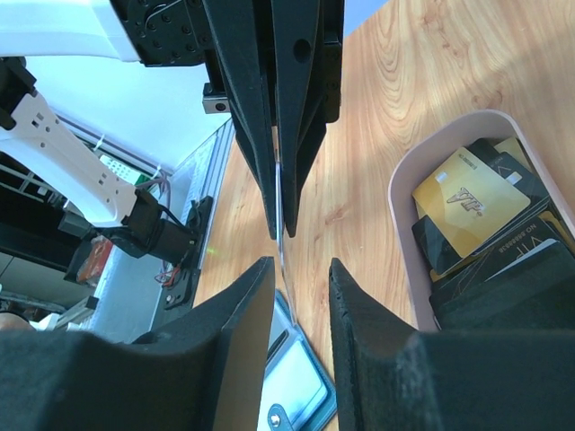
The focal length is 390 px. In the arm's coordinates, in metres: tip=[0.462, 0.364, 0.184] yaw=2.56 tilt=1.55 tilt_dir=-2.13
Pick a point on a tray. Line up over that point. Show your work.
Tray: pixel (399, 206)
Going straight down, the gripper lands at: (475, 361)
Offset right in the image ≈ -0.016 m
Offset up in the image ≈ 0.112 m
Image right, in the arm's axes = (cos(yaw), sin(yaw)) = (cos(2.56), sin(2.56)) = (-0.836, 0.549)
Image up, in the arm's axes = (-sin(yaw), cos(yaw)) = (-0.549, -0.836)
Move = offset right * image right + offset up * image up = -0.016 * (-0.836, 0.549) + 0.112 * (-0.549, -0.836) = (-0.048, -0.102) m
Goal = tip + move = (0.462, 0.364) + (-0.048, -0.102) = (0.414, 0.262) m
Distance to move = sqrt((-0.048)^2 + (-0.102)^2) = 0.113 m
Lined up before moving (within 0.02 m)? 0.113 >= 0.02, so no
